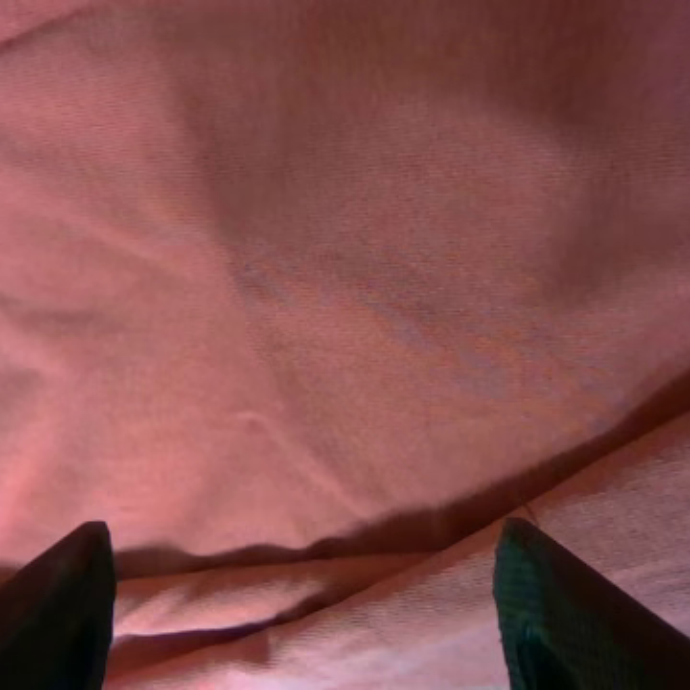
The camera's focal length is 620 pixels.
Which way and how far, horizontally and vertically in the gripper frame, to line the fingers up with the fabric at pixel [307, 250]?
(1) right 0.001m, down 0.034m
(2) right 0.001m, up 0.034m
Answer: 2
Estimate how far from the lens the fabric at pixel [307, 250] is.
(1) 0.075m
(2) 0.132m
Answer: 2
